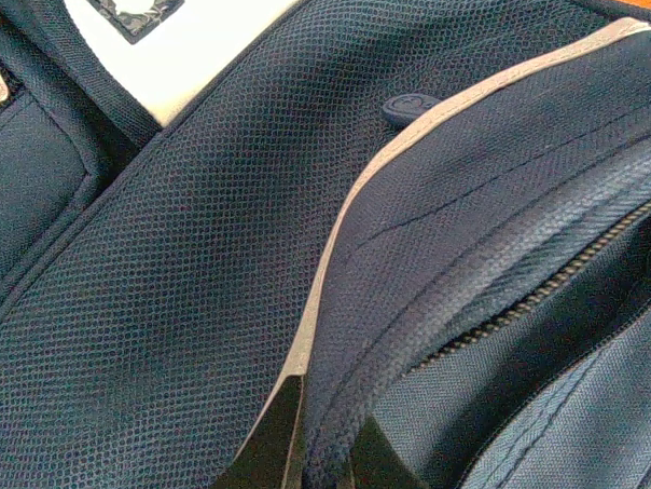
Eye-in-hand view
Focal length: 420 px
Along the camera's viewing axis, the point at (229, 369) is thirteen centimetres out.
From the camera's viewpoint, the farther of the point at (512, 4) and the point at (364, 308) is the point at (512, 4).
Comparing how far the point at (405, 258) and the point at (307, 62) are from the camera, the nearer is the point at (405, 258).
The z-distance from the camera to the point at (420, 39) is fifteen centimetres.
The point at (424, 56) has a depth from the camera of fifteen centimetres.
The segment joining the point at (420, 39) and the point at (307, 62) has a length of four centimetres.
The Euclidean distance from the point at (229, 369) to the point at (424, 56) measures thirteen centimetres.
